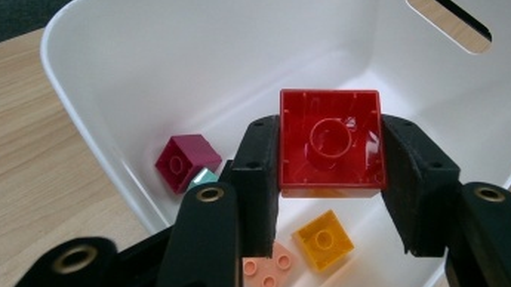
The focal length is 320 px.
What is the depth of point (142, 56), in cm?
18.5
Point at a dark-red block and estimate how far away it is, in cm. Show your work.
Pixel: (190, 156)
Edges: (161, 175), (207, 143)
Size in pixels = √((207 − 161)² + (175 − 143)²) = 56 px
Real size ≈ 4.0 cm
Depth = focal length × real size / size in pixels = 320 × 4.0 / 56 = 22.9 cm
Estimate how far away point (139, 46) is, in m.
0.178
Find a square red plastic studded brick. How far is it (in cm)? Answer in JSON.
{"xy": [331, 138], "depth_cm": 10.1}
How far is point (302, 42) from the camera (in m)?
0.303
